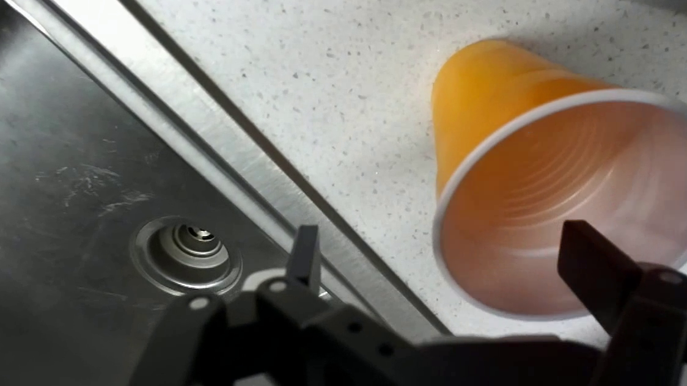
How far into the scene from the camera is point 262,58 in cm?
23.9

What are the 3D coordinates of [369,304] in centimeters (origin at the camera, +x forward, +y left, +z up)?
(33.2, -1.9, -8.3)

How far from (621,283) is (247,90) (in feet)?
0.653

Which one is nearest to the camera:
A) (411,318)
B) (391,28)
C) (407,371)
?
(407,371)

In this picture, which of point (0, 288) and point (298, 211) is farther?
point (0, 288)

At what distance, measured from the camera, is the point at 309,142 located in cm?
26.6

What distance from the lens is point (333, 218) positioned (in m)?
0.299

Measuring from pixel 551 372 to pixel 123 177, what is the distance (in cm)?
27.5

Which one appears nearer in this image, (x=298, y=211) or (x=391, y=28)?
(x=391, y=28)

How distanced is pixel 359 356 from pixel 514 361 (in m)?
0.033

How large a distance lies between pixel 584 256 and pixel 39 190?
31.6cm

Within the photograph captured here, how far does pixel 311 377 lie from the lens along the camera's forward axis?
0.324 ft

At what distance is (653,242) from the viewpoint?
6.42 inches

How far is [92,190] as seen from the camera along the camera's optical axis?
0.973 feet

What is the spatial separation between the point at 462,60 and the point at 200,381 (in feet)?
0.605

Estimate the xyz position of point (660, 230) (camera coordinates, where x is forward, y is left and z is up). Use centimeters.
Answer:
(16.1, -11.6, -1.4)

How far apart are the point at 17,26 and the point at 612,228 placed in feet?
0.992

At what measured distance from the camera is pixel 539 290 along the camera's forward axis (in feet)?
0.582

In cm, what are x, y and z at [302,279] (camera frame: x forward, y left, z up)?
(12.6, 1.2, -2.4)

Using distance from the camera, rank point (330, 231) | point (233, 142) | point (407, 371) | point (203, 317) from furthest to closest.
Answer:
point (330, 231) > point (233, 142) > point (203, 317) > point (407, 371)

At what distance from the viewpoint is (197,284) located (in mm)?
343

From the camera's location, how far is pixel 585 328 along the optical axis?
346 millimetres
